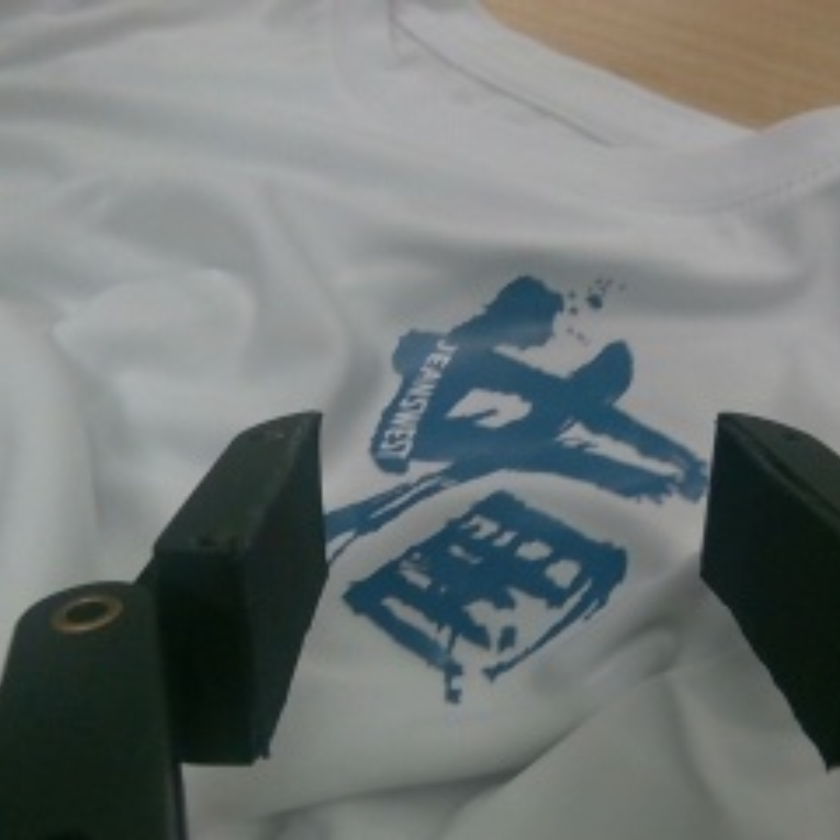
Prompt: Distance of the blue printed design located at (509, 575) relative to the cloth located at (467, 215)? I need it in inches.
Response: Best guess: 4 in.

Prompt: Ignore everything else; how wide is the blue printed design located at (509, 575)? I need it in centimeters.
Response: Approximately 3 cm.

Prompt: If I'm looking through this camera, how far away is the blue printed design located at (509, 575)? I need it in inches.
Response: 4 in.

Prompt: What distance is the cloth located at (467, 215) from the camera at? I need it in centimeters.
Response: Roughly 16 cm from the viewpoint.

